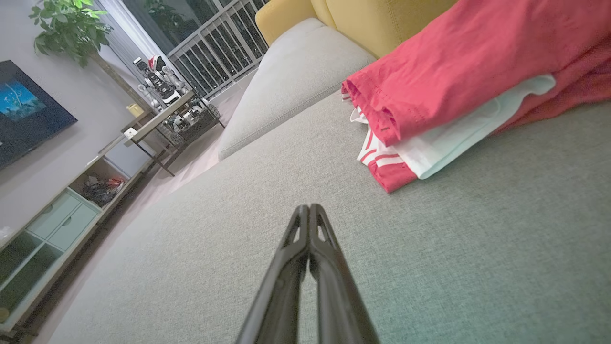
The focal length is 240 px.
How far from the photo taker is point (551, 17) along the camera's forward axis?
6.02 inches

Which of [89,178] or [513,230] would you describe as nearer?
[513,230]

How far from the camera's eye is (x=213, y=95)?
11.751ft

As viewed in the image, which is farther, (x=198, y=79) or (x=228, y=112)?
(x=198, y=79)

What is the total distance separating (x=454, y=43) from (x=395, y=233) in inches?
6.10

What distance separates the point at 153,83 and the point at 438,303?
3.127 meters

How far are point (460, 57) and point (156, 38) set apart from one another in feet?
13.777

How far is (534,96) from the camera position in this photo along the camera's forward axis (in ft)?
0.540

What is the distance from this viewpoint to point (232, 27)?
3236 mm

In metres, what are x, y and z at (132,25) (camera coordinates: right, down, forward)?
(-2.269, -1.922, 3.002)

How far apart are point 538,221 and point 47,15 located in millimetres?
4027

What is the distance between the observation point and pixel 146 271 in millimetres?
331

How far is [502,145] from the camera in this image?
0.176 m

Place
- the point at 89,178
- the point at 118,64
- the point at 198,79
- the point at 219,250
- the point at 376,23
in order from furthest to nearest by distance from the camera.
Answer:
1. the point at 198,79
2. the point at 118,64
3. the point at 89,178
4. the point at 376,23
5. the point at 219,250

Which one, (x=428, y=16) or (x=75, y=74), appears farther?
(x=75, y=74)

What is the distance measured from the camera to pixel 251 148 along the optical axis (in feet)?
1.497

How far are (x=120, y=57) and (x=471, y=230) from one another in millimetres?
4059

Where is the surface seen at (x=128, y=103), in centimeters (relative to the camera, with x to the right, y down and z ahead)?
(-225.7, -86.5, 295.8)

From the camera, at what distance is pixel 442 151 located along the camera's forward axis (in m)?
0.180

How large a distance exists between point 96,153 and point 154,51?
66.31 inches

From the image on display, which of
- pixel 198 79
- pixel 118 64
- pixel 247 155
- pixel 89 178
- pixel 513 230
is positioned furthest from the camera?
pixel 198 79

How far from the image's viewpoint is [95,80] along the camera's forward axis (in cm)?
270.3

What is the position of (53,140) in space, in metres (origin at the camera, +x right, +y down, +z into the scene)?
(-2.361, -0.291, 2.110)
